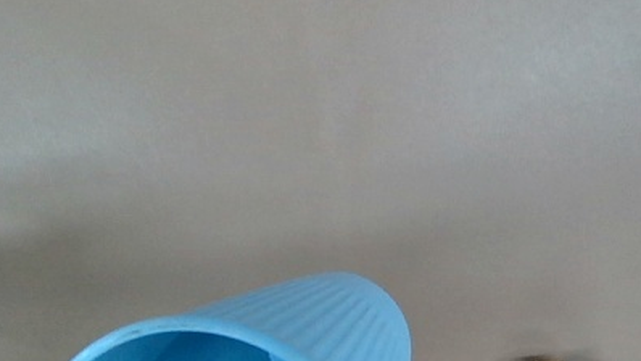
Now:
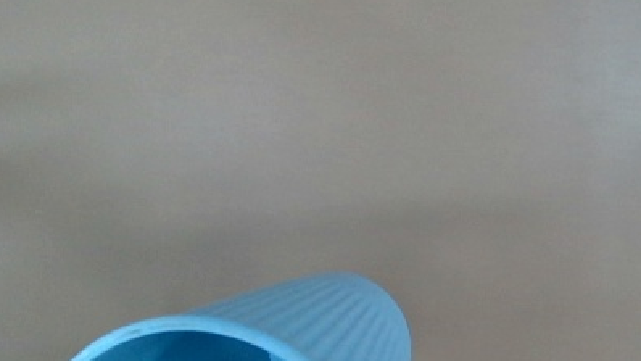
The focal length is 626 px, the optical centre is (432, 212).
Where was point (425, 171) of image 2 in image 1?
[178, 132]
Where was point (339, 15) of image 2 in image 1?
out of view
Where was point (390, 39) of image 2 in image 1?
[136, 13]
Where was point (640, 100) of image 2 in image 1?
[356, 60]
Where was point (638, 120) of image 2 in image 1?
[356, 77]
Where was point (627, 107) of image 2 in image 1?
[345, 66]
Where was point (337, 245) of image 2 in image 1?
[105, 205]
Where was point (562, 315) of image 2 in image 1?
[308, 253]
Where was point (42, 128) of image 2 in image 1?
out of view
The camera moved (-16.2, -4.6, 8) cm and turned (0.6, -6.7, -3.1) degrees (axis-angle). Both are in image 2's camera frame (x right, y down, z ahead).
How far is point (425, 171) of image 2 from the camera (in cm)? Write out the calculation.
Match in image 1: (178, 132)
Lens distortion: small
With the camera's turn undone = (178, 132) rotated by (-0.6, 6.7, 3.1) degrees = (264, 130)
Disparity in x = 264 - 425 = -161 px
Pixels from centre = 264 - 432 = -168 px
Depth = (focal length * move right - pixels from centre * move ahead) / disparity = (626 * (-16.2) - (-168) * 8) / (-161) = (-10141.2 - (-1344)) / (-161) = -8797.2 / (-161) = 54.6 cm
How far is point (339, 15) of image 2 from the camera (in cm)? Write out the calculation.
Match in image 1: out of view, so can't triangulate
Depth ~ 53.8 cm
